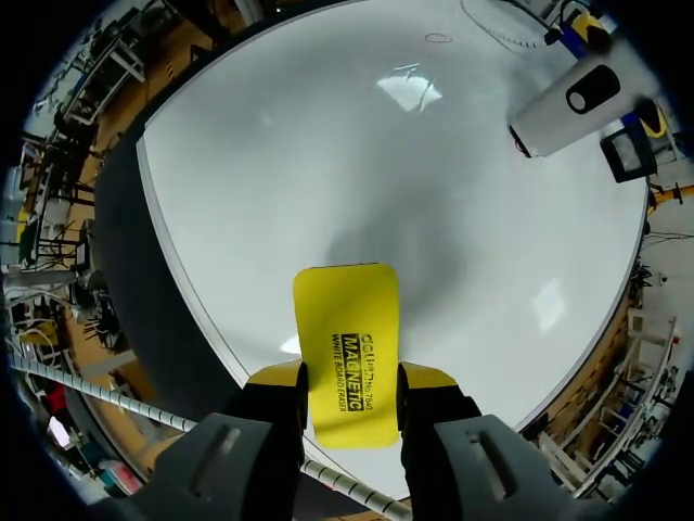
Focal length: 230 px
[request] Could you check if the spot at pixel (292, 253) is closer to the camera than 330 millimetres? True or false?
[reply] true
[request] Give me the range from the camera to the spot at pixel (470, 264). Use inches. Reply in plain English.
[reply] The depth of the spot at pixel (470, 264) is 6.3 inches.
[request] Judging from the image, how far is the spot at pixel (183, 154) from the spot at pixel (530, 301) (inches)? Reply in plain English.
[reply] The 3D distance between the spot at pixel (183, 154) and the spot at pixel (530, 301) comes to 14.2 inches.
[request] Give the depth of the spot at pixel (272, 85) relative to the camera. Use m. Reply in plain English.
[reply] Looking through the camera, the spot at pixel (272, 85) is about 0.162 metres away.
